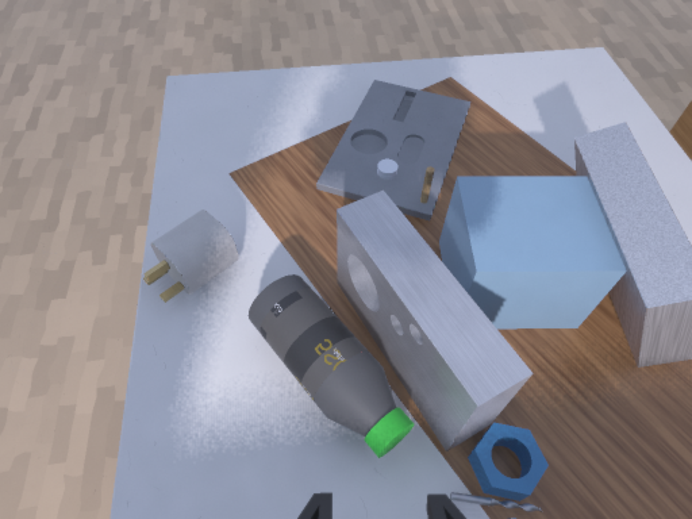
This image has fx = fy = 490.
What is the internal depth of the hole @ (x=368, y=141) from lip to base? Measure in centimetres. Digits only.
0.7
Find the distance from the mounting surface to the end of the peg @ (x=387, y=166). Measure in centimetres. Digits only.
0.8
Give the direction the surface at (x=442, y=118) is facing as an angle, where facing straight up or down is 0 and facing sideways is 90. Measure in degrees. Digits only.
0
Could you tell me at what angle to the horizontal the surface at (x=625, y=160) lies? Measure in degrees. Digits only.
24
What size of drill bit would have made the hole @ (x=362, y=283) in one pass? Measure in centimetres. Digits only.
4.3
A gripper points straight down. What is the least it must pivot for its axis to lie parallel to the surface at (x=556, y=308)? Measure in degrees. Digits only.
0
